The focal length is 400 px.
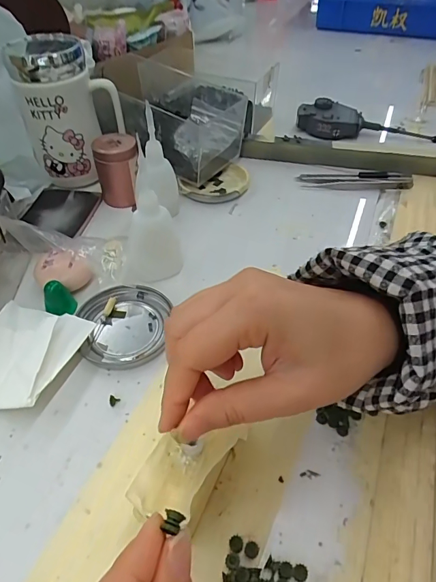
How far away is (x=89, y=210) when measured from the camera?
0.434 m

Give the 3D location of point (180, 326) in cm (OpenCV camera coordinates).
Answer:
(-1.9, 1.8, 20.6)

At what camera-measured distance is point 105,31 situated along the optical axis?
0.546m

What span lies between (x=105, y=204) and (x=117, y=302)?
155 mm

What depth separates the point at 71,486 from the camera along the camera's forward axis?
0.800 feet

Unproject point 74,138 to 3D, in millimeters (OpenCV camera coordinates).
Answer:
(-151, -161, 424)

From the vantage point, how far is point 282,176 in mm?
479

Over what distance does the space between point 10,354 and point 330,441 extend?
237mm

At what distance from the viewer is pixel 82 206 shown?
435 mm

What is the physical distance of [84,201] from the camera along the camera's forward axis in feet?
1.446

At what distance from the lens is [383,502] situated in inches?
9.32

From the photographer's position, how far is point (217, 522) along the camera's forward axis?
9.02 inches

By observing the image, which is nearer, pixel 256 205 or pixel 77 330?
pixel 77 330

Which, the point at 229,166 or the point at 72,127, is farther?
the point at 229,166

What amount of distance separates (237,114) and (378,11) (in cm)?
58.4

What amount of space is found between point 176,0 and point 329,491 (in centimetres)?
69.5

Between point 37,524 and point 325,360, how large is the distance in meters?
0.188

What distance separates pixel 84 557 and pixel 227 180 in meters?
0.386

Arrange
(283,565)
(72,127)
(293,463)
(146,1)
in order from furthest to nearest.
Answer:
(146,1)
(72,127)
(293,463)
(283,565)

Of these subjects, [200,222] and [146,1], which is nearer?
[200,222]

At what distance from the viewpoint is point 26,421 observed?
10.68 inches

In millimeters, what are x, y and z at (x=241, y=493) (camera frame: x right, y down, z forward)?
(14, 121, 240)

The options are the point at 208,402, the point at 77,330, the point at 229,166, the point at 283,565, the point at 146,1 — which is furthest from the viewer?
the point at 146,1
